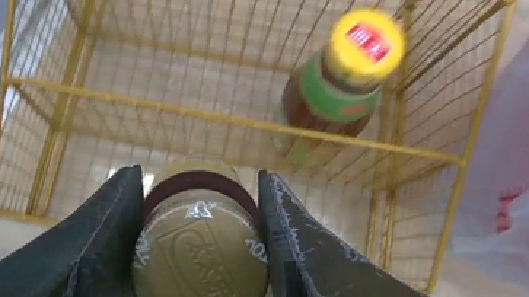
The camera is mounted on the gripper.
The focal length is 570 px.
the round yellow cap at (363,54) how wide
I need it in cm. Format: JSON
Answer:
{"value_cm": 3.1}
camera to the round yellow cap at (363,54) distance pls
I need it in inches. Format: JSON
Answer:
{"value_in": 9.6}
